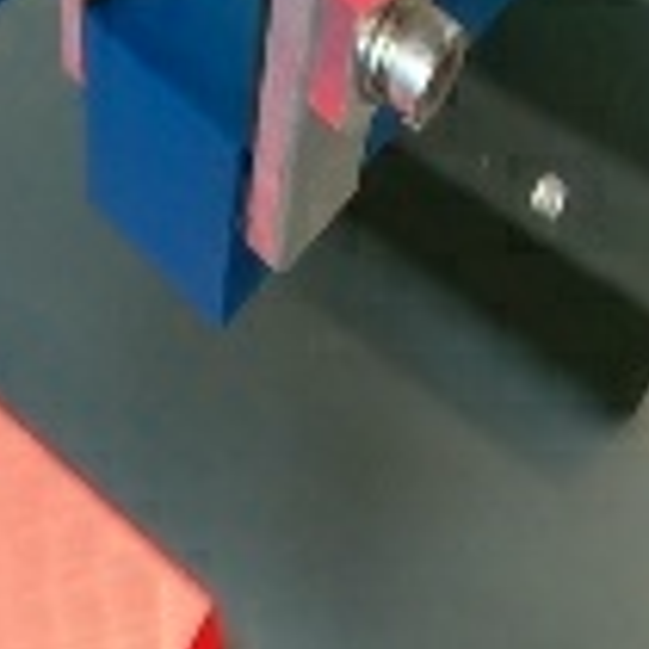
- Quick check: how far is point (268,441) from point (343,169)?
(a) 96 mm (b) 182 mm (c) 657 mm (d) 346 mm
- b
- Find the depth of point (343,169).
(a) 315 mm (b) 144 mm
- b
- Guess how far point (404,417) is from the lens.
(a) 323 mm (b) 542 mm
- a
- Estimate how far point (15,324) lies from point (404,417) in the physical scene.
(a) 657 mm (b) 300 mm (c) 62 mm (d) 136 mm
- d
